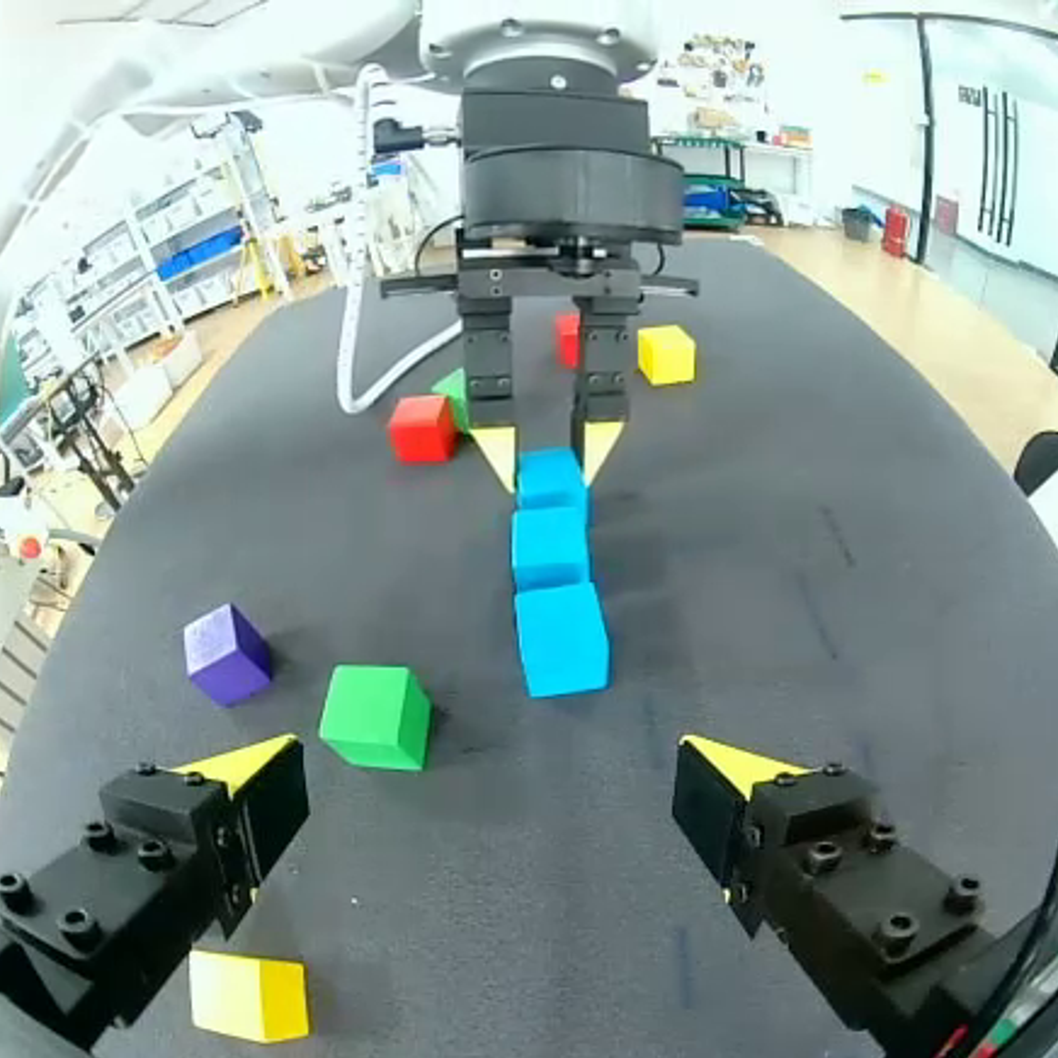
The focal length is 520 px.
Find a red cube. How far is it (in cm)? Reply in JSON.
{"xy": [421, 425], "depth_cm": 28.1}
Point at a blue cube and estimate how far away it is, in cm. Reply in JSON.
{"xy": [566, 649], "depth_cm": 17.2}
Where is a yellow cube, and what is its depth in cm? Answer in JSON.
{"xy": [668, 353], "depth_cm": 30.2}
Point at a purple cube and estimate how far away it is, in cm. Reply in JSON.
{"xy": [226, 649], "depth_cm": 19.1}
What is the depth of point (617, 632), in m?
0.21
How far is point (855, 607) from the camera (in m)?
0.19
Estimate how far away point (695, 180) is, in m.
2.91
